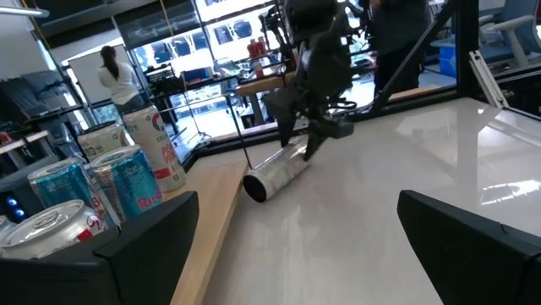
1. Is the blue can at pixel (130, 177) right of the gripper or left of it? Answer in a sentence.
Relative to the end effector, the blue can at pixel (130, 177) falls on the left.
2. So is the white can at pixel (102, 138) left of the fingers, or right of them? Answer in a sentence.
To grasp the white can at pixel (102, 138), the jaws have to slide left.
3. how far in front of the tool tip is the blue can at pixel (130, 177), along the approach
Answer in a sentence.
Ignoring sideways offset, the blue can at pixel (130, 177) is ahead of the fingertips along the gripper's pointing direction by 7 inches.
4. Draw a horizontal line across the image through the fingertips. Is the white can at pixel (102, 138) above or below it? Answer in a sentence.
The white can at pixel (102, 138) appears above the fingertips in the image.
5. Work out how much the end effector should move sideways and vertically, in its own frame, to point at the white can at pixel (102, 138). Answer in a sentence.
The alignment correction needed for the white can at pixel (102, 138) in the end effector's frame is 10 inches to the left and 2 inches down.
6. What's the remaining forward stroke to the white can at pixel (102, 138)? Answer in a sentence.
Along the tool axis, the white can at pixel (102, 138) sits beyond the tool tip by 10 inches.
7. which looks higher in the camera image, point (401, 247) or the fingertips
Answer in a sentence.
The fingertips are higher in the camera image.
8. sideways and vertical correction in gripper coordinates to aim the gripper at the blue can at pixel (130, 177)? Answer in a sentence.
In gripper coordinates, pointing the fingers straight at the blue can at pixel (130, 177) calls for a shift of 7 inches to the left and 3 inches down.
